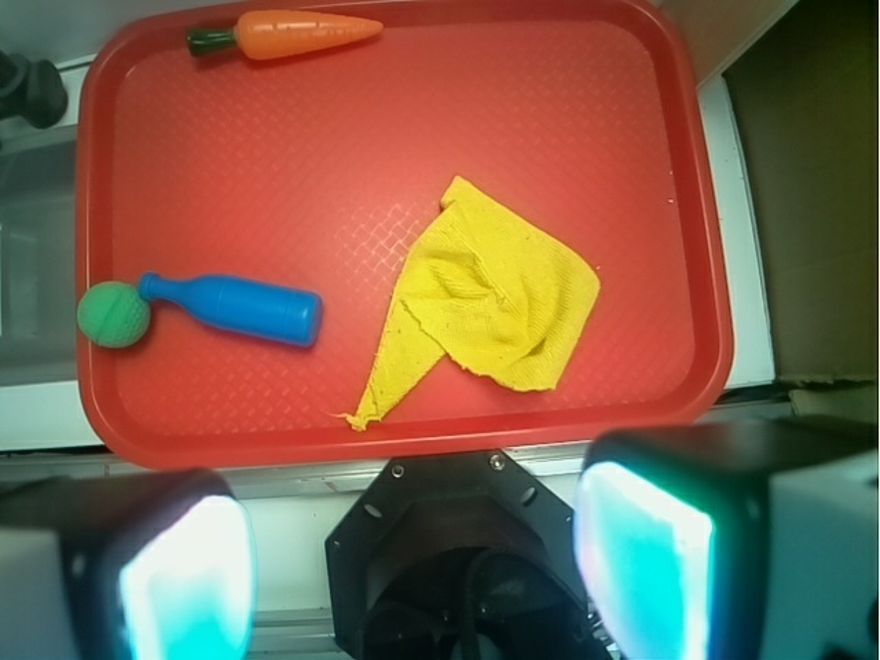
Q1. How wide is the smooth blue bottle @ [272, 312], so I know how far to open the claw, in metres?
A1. 0.029 metres.

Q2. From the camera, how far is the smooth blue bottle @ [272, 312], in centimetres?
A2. 25.3 centimetres.

